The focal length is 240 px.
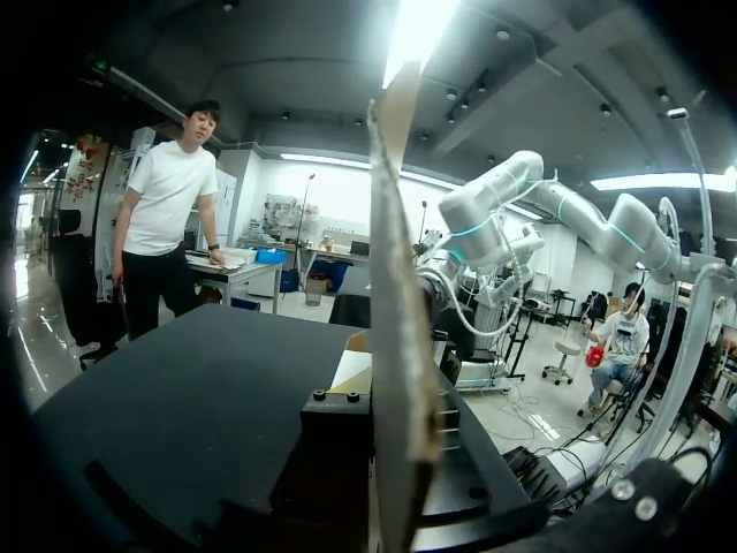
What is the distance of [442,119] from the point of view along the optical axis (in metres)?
3.236

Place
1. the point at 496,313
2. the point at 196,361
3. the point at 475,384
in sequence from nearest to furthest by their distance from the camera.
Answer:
the point at 196,361 → the point at 475,384 → the point at 496,313

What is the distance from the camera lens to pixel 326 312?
3.293 metres

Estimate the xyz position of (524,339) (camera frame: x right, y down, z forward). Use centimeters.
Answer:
(129.8, 48.5, 185.1)

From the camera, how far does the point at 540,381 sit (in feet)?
6.262

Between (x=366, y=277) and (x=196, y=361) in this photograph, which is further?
(x=366, y=277)

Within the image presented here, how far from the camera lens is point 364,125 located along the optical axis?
3.812 metres

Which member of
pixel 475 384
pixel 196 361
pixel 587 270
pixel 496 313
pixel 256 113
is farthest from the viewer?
pixel 587 270

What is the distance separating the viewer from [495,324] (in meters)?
1.826

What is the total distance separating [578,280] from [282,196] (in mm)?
7202

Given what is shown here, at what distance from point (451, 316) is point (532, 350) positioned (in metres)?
2.475

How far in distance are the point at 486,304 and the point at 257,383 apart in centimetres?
183.3

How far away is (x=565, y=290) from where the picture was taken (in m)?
4.412

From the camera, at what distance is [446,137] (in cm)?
323.7

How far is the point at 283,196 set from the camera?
4345 millimetres

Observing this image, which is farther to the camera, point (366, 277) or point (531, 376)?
point (531, 376)

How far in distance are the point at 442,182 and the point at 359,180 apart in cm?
172.3

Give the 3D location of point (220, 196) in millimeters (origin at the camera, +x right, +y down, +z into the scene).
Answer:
(-2529, -1414, 3070)

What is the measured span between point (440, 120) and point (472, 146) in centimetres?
94.9

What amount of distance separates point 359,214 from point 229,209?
249.0 cm

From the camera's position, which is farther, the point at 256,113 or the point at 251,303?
the point at 256,113

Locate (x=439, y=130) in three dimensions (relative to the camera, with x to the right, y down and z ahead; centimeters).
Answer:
(104.7, -269.1, 351.3)

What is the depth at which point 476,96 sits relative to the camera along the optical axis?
2.164m
